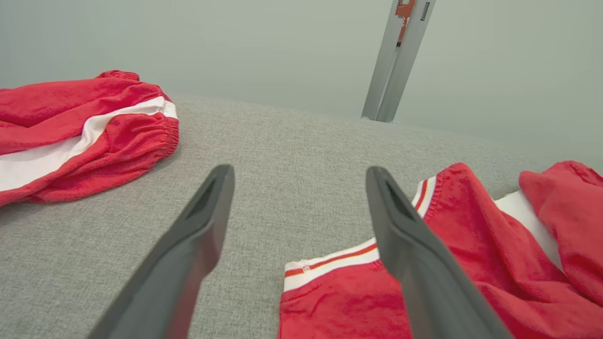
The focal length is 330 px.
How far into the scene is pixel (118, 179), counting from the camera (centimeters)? about 25.7 cm
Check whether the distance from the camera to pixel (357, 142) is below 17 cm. no
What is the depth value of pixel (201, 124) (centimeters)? about 35.9 cm
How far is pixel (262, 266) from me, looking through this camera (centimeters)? about 22.1 cm
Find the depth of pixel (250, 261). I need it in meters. about 0.222 m
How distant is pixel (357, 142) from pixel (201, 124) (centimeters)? about 17.8 cm
